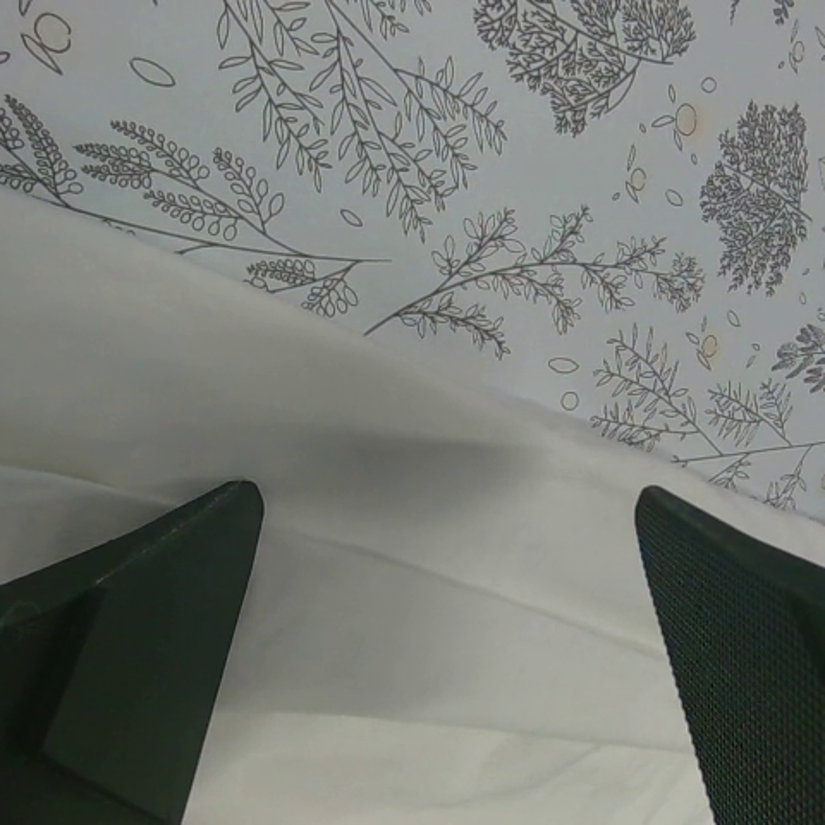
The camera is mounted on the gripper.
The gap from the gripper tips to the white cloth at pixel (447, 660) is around 64 millimetres.
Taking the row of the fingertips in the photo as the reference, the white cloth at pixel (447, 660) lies below it.
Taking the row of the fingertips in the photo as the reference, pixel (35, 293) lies above it.
